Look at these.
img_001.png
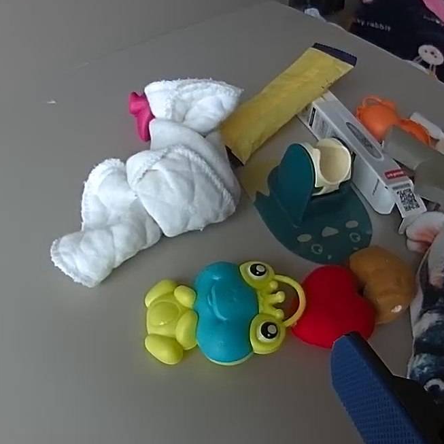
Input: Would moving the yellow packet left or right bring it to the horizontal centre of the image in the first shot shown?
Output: left
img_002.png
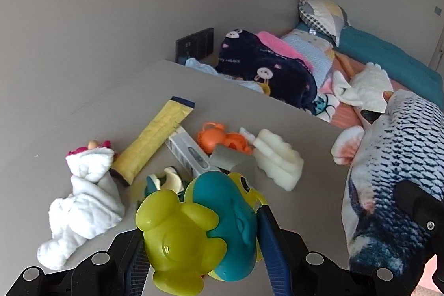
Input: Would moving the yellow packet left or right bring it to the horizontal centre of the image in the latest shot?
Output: right
